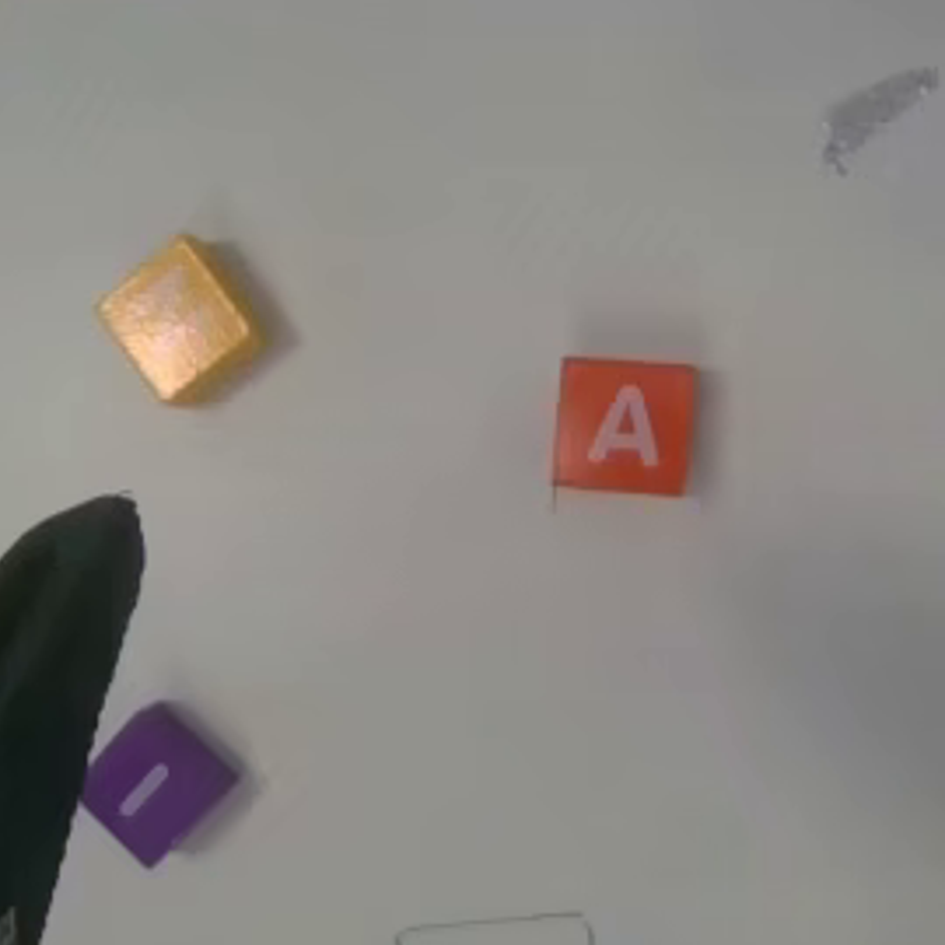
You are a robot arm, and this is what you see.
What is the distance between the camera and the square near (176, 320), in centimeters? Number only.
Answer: 26.9
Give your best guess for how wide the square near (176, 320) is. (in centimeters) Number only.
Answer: 2.9
